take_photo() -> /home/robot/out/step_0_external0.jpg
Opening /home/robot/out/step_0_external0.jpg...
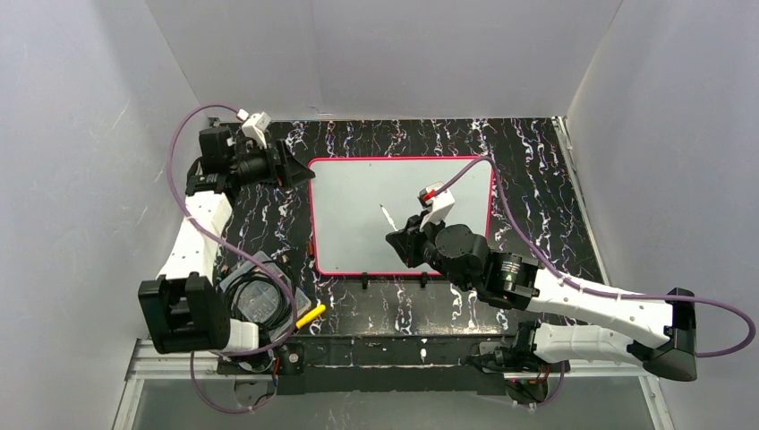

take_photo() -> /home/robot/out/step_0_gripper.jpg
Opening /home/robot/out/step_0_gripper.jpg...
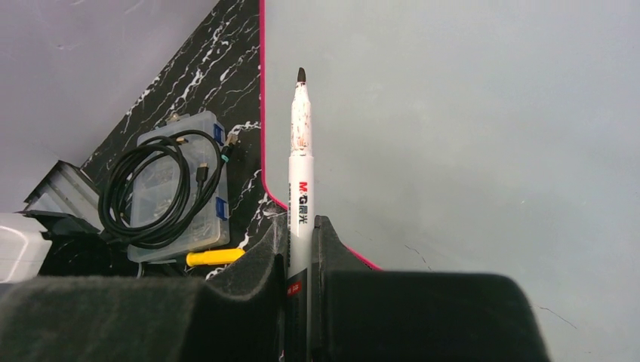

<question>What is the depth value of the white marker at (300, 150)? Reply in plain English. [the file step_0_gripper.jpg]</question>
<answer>The image puts the white marker at (300, 150) at a depth of 12.1 cm.</answer>
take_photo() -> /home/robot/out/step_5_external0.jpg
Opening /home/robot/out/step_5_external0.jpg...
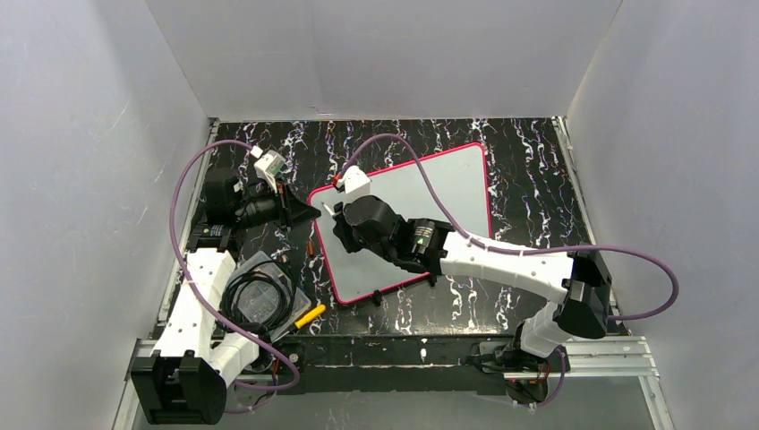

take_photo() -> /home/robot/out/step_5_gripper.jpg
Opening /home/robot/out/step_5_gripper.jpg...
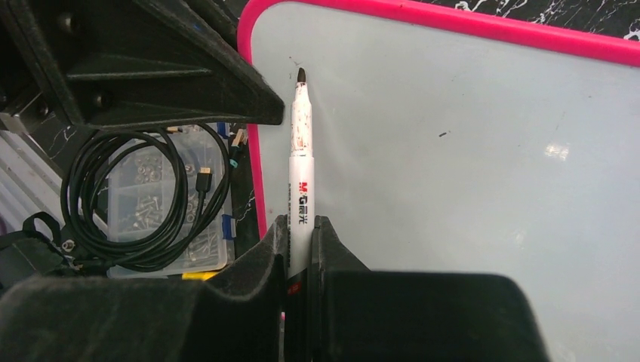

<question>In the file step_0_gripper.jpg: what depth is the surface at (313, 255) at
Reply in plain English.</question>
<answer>The camera's distance to the surface at (313, 255) comes out to 9.7 cm.</answer>
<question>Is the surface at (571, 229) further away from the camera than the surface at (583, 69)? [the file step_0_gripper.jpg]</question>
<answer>Yes</answer>
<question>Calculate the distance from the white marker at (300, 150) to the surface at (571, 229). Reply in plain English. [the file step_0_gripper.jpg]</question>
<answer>Taking depth into account, the white marker at (300, 150) and the surface at (571, 229) are 21.3 cm apart.</answer>
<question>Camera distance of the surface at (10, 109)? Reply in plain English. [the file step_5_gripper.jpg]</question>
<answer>The distance from the camera to the surface at (10, 109) is 10.9 cm.</answer>
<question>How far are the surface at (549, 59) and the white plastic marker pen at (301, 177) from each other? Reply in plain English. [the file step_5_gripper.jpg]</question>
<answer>The direct distance between the surface at (549, 59) and the white plastic marker pen at (301, 177) works out to 8.6 cm.</answer>
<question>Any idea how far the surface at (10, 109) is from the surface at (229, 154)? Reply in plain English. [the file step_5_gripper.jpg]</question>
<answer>Between the surface at (10, 109) and the surface at (229, 154), the distance is 24.5 cm.</answer>
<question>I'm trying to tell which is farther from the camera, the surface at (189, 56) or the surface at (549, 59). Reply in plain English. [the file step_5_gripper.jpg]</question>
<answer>Measured from the camera, the farther of the surface at (189, 56) and the surface at (549, 59) is the surface at (189, 56).</answer>
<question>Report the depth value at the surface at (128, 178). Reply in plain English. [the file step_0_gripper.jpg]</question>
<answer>Measured from the camera, the surface at (128, 178) is 48.7 cm away.</answer>
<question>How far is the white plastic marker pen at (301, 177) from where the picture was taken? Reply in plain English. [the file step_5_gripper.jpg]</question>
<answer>The white plastic marker pen at (301, 177) sits 11.8 cm from the camera.</answer>
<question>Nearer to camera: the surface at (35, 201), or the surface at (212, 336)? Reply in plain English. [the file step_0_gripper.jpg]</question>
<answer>Of the surface at (35, 201) and the surface at (212, 336), the one in front from the camera's view is the surface at (212, 336).</answer>
